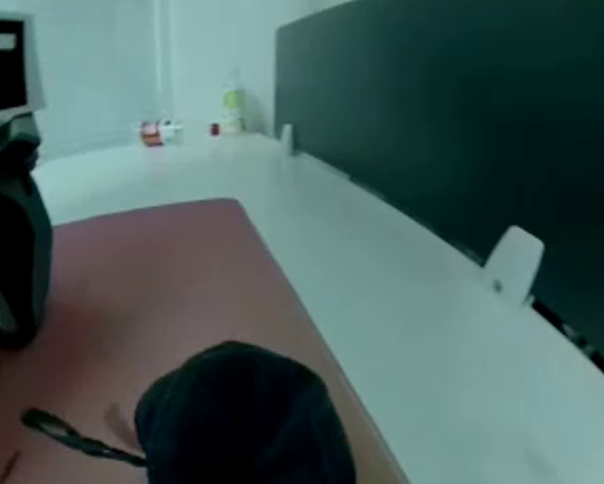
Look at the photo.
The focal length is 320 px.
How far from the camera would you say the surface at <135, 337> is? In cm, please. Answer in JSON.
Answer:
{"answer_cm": 18.8}
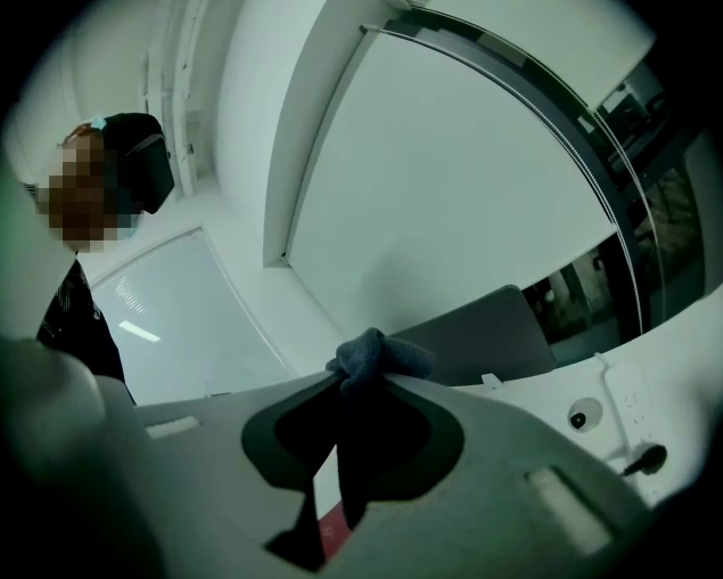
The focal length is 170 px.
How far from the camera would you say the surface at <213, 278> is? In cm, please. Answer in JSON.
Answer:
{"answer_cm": 79.0}
